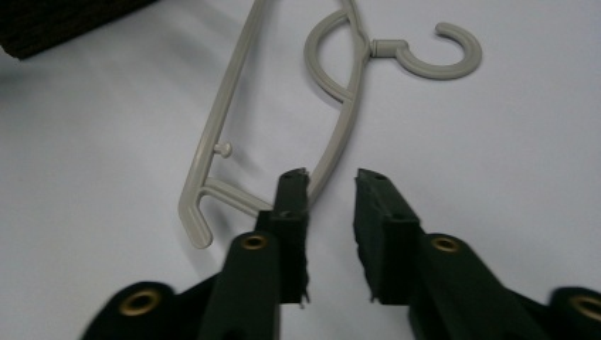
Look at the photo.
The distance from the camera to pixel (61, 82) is 28.3 cm.
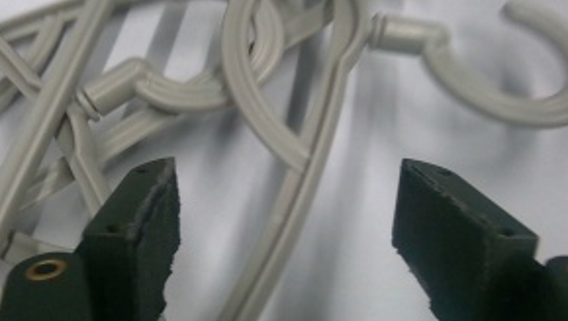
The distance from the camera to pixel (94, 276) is 6.7 cm.
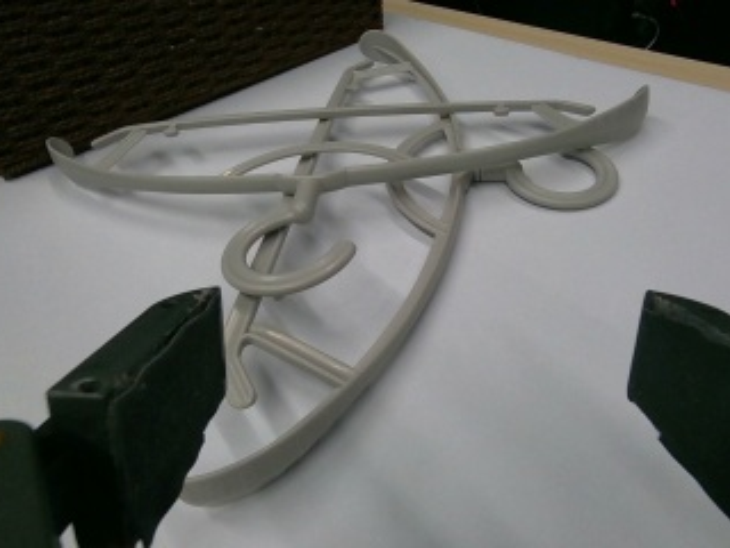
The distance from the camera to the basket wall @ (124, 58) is 38.0 cm.
